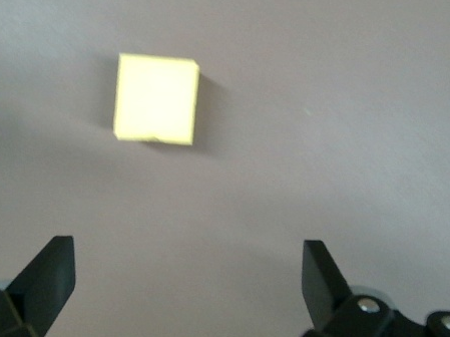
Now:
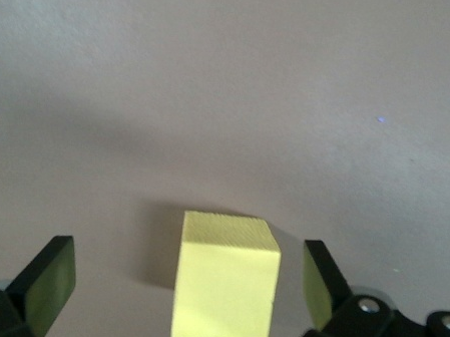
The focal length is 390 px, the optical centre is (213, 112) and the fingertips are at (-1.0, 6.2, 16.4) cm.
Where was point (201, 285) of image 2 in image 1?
[135, 89]
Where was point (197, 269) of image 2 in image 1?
[132, 78]
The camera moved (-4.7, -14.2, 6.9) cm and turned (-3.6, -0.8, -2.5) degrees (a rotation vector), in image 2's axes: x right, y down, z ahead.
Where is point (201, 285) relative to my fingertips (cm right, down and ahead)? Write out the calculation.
Match in image 1: (135, 89)
Lens distortion: small
Without the rotation = (135, 89) rotated by (3.6, 0.8, 2.5) degrees = (142, 61)
Shift in y = 61 − 285 = -224 px
Pixels from centre = 61 − 112 = -51 px
Depth = (focal length × move down − pixels from centre × move ahead) ÷ shift = (390 × (-14.2) − (-51) × 6.9) ÷ (-224) = (-5538 − (-351.9)) ÷ (-224) = -5186.1 ÷ (-224) = 23.2 cm
Right of the camera = (x − centre x) × depth ÷ focal length = (201 − 213) × 23.2 ÷ 390 = -0.7 cm
Down from the camera = (y − centre y) × depth ÷ focal length = (285 − 112) × 23.2 ÷ 390 = 10.3 cm
Offset = (right, down, depth) − fingertips = (-0.7, 10.3, 23.2) − (-1.0, 6.2, 16.4) = (0.3, 4.1, 6.8) cm
Between the fingers? no
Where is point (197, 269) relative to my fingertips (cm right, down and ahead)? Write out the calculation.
Match in image 1: (132, 78)
Lens distortion: small
Without the rotation = (132, 78) rotated by (3.6, 0.8, 2.5) degrees = (139, 50)
Shift in y = 50 − 269 = -219 px
Pixels from centre = 50 − 112 = -62 px
Depth = (focal length × move down − pixels from centre × move ahead) ÷ shift = (390 × (-14.2) − (-62) × 6.9) ÷ (-219) = (-5538 − (-427.8)) ÷ (-219) = -5110.2 ÷ (-219) = 23.3 cm
Right of the camera = (x − centre x) × depth ÷ focal length = (197 − 213) × 23.3 ÷ 390 = -1.0 cm
Down from the camera = (y − centre y) × depth ÷ focal length = (269 − 112) × 23.3 ÷ 390 = 9.4 cm
Offset = (right, down, depth) − fingertips = (-1.0, 9.4, 23.3) − (-1.0, 6.2, 16.4) = (0.0, 3.2, 6.9) cm
Between the fingers? no
